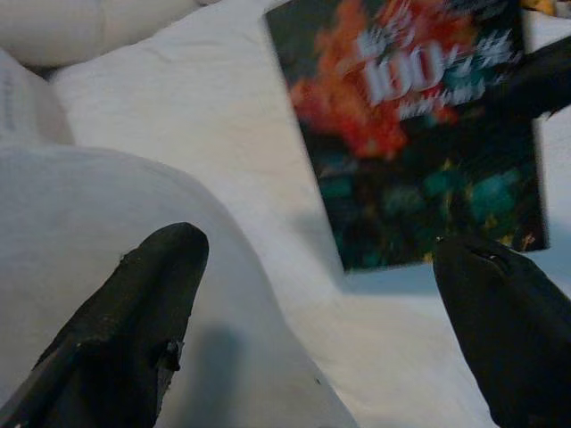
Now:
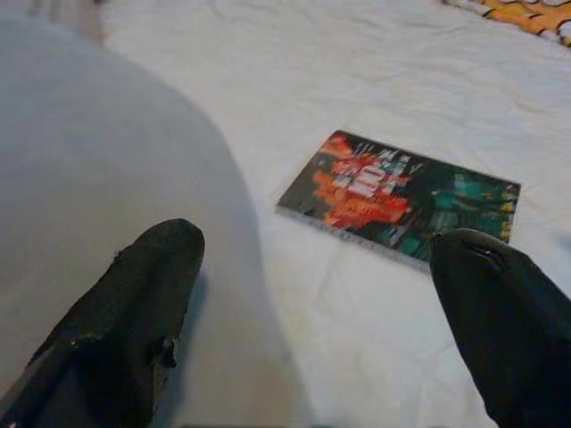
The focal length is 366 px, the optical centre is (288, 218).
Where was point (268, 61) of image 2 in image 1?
[222, 95]
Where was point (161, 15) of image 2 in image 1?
[112, 76]
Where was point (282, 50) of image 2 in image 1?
[233, 80]
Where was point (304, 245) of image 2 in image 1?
[301, 264]
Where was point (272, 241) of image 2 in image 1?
[272, 268]
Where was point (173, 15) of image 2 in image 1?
[123, 73]
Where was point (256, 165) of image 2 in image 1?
[239, 201]
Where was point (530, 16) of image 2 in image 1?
out of view
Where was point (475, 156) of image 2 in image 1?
hidden
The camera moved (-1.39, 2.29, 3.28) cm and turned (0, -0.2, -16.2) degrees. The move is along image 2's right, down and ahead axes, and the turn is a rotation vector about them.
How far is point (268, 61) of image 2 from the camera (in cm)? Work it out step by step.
In image 1: (222, 95)
Lens distortion: small
With the camera's turn undone = (222, 95) rotated by (0, 0.2, 16.2) degrees = (260, 82)
Shift in y = 82 − 61 = 21 px
Pixels from centre = 82 − 218 = -136 px
Depth = (focal length × move down − pixels from centre × move ahead) / shift = (366 × 2.29 − (-136) × 3.28) / 21 = (838.14 − (-446.08)) / 21 = 1284.22 / 21 = 61.2 cm
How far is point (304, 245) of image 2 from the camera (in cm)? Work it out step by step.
In image 1: (301, 264)
Lens distortion: small
With the camera's turn undone = (301, 264) rotated by (0, 0.2, 16.2) degrees = (289, 266)
Shift in y = 266 − 245 = 21 px
Pixels from centre = 266 − 218 = 48 px
Depth = (focal length × move down − pixels from centre × move ahead) / shift = (366 × 2.29 − 48 × 3.28) / 21 = (838.14 − 157.44) / 21 = 680.7 / 21 = 32.4 cm
